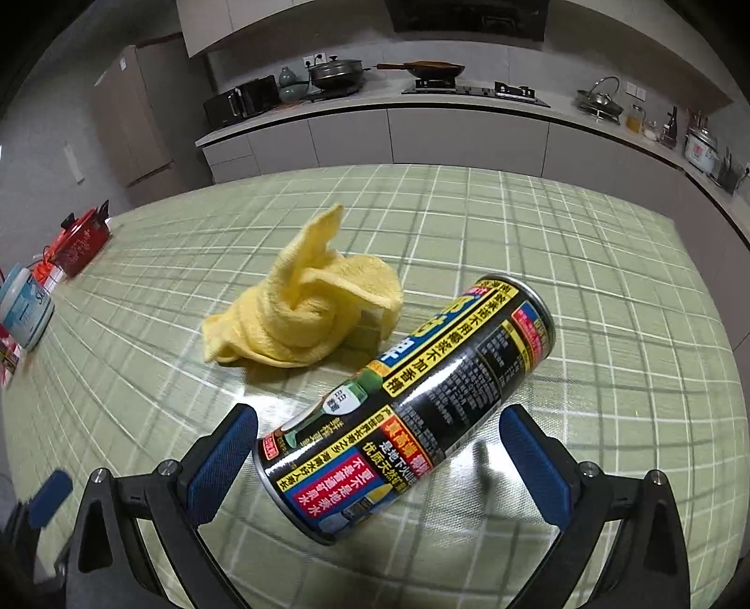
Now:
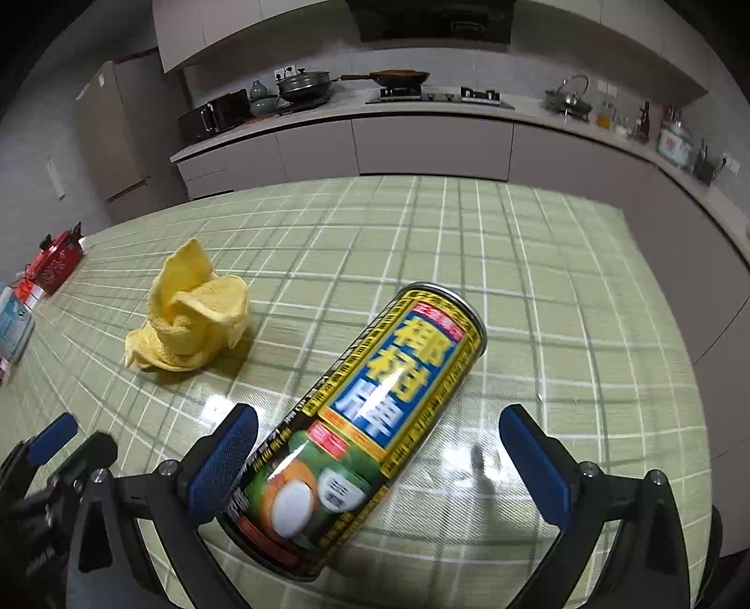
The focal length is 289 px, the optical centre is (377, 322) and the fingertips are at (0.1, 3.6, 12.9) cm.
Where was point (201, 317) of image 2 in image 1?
[356, 300]
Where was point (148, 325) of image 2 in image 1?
[239, 310]
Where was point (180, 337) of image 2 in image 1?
[313, 325]
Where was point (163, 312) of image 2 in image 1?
[288, 293]
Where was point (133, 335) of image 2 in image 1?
[211, 321]
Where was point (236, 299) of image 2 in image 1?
[383, 281]
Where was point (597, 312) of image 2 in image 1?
[656, 311]
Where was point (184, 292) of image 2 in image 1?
[319, 269]
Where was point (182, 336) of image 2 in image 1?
[315, 324]
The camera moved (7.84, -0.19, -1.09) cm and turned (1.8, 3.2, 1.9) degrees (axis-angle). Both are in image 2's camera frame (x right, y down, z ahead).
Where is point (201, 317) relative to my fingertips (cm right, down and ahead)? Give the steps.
Match in image 1: (356, 300)
Lens distortion: too large to triangulate
Depth ≈ 14.5 cm
Right of the camera ≈ -10.2 cm
Down from the camera ≈ -0.3 cm
Offset = (right, down, depth) − fingertips = (-10.2, -0.3, 14.5) − (0.1, 3.6, 12.9) = (-10.3, -3.9, 1.6) cm
Between the fingers? no
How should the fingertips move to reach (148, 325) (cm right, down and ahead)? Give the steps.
Match in image 1: (239, 310)
Lens distortion: too large to triangulate
Depth ≈ 16.3 cm
Right of the camera ≈ -16.9 cm
Down from the camera ≈ 0.2 cm
Offset = (right, down, depth) − fingertips = (-16.9, 0.2, 16.3) − (0.1, 3.6, 12.9) = (-17.0, -3.4, 3.4) cm
Between the fingers? no
